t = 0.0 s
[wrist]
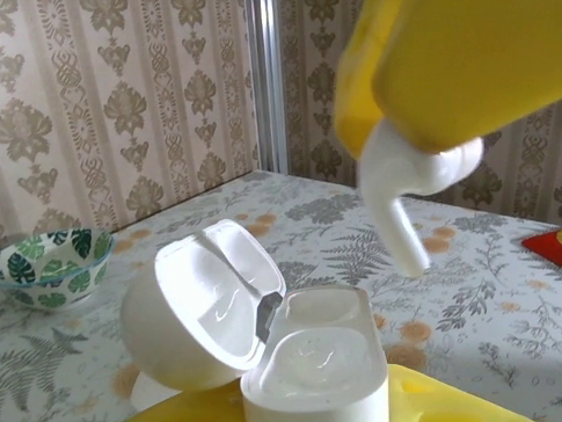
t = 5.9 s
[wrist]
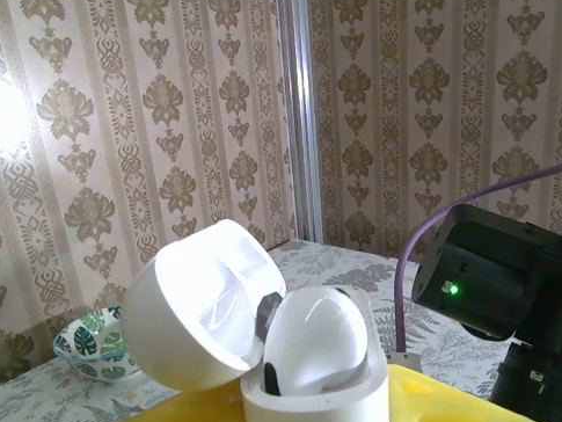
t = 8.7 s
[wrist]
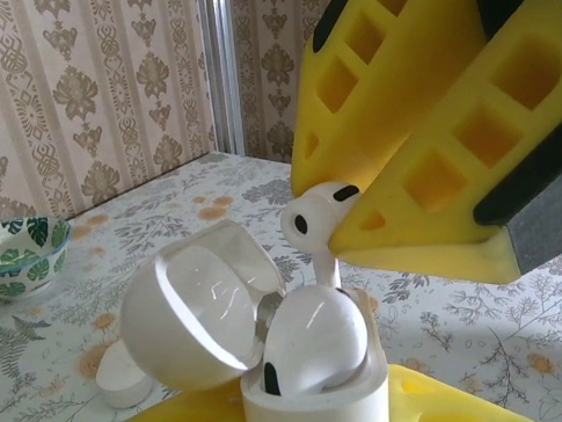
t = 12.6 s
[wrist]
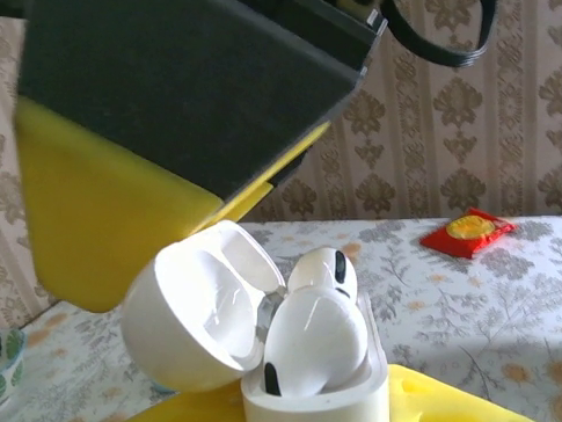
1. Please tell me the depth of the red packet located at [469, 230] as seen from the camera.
569 mm
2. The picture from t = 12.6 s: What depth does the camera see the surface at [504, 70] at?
594 mm
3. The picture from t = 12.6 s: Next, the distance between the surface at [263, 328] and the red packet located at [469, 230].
560 mm
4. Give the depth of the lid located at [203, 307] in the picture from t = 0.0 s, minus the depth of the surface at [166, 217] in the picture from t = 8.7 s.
-585 mm
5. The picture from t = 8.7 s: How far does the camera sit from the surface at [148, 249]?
571 mm
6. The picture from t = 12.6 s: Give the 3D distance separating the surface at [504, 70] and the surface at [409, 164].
189 mm
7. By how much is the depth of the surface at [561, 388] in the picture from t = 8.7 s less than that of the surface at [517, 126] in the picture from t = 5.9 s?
307 mm
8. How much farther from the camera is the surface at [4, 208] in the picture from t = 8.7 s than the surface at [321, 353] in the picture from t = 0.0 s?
535 mm
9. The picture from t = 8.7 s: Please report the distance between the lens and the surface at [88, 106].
672 mm
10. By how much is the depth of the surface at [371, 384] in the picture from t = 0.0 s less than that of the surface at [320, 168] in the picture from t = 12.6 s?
715 mm
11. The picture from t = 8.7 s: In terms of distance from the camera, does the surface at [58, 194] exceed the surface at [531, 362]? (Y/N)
Y
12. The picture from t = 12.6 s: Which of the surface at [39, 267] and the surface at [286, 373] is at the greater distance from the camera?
The surface at [39, 267]
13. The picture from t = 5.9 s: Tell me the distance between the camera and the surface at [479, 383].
444 mm
